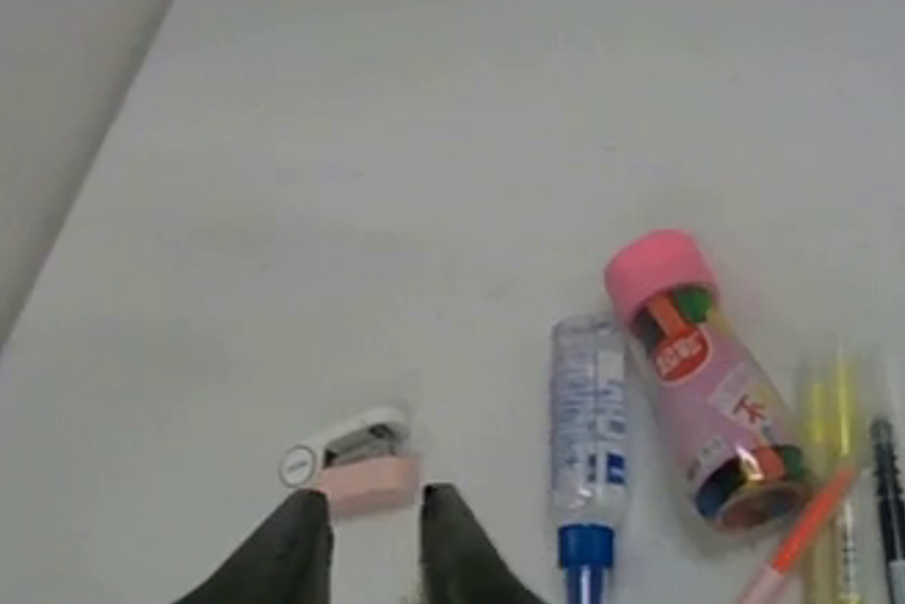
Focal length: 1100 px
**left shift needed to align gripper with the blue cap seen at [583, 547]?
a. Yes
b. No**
b.

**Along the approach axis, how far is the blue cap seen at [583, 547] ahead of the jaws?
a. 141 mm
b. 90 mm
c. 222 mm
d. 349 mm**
a.

